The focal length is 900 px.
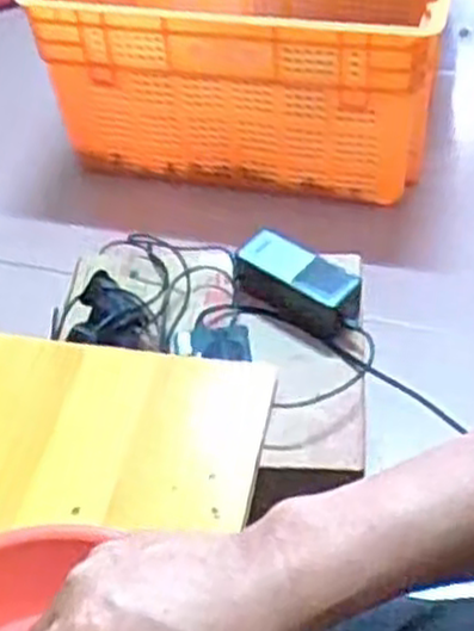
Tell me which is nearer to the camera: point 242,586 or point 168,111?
point 242,586

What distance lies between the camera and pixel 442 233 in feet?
4.880

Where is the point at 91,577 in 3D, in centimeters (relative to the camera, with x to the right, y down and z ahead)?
(-5.9, 10.7, 36.4)

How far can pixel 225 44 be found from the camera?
1191 mm

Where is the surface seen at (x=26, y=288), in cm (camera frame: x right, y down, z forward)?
(-31.9, -4.2, 136.4)

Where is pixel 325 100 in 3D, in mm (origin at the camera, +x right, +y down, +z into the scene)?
(119, -288, 1203)

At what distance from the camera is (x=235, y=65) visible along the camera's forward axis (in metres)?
1.217

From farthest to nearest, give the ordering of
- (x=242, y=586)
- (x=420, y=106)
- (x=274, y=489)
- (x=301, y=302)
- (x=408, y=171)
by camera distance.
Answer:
(x=408, y=171)
(x=420, y=106)
(x=301, y=302)
(x=274, y=489)
(x=242, y=586)

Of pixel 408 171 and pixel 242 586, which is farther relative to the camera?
pixel 408 171

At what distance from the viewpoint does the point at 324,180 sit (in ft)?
4.364

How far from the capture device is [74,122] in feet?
4.497

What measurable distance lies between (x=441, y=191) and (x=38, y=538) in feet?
3.555

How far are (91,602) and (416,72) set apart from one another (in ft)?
3.059

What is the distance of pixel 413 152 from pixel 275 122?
0.205m

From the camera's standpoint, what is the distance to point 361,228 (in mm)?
1430

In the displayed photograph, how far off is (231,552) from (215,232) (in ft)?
3.592

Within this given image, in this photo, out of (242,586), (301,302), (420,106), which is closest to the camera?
(242,586)

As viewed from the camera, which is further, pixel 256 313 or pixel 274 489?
pixel 256 313

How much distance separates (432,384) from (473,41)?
1087 mm

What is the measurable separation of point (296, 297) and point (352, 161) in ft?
1.519

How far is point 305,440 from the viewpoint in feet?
2.657

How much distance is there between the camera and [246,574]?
0.359 m

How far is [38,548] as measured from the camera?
444 mm
